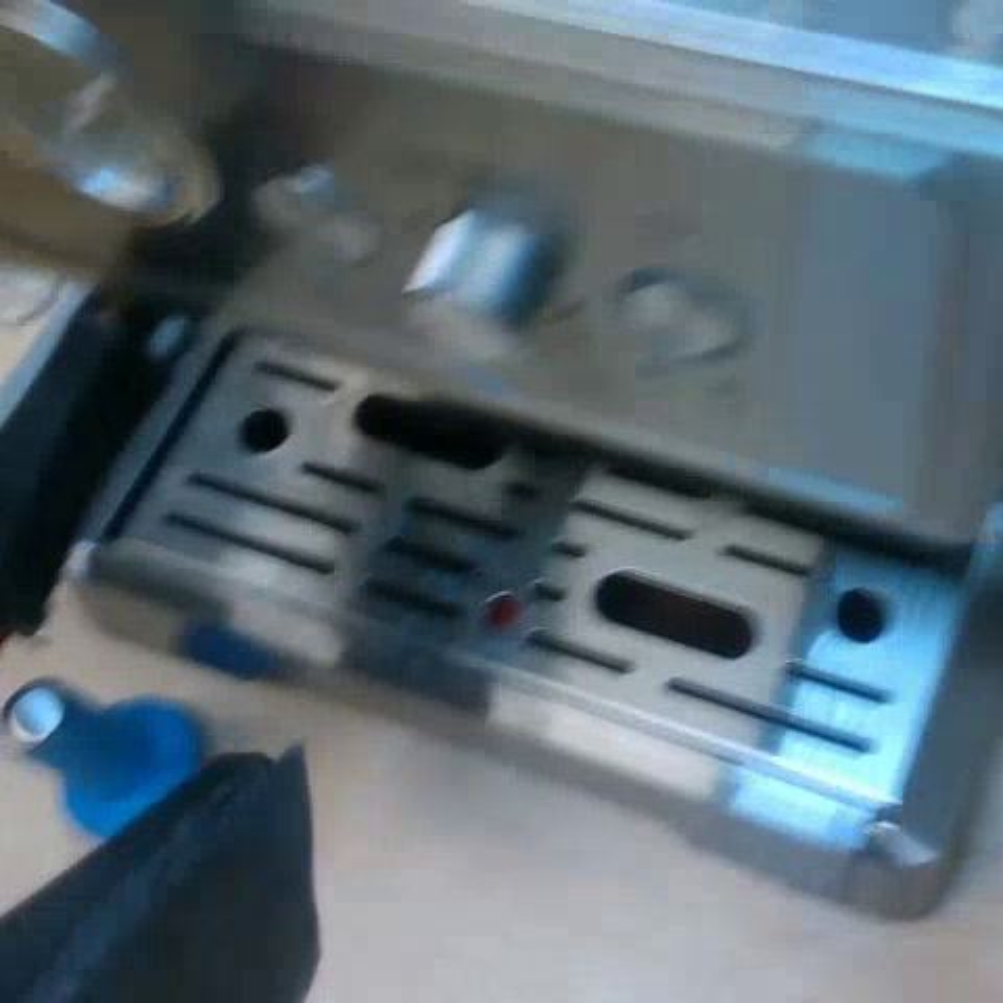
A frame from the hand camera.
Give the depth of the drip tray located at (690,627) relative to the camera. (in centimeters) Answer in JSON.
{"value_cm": 40.8}
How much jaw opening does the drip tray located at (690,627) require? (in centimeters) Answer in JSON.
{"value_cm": 9.6}
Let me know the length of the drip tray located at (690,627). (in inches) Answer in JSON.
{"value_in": 12.4}
